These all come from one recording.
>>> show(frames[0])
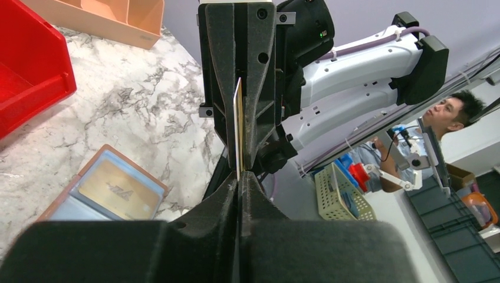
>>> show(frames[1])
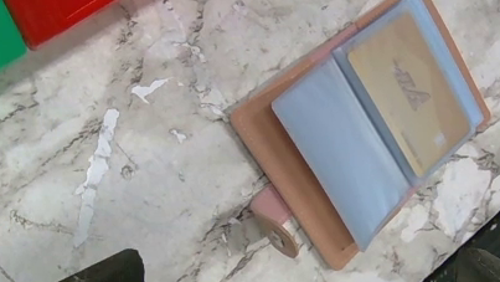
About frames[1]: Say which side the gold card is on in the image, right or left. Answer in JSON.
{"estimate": "right"}

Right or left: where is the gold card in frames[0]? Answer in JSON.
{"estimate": "left"}

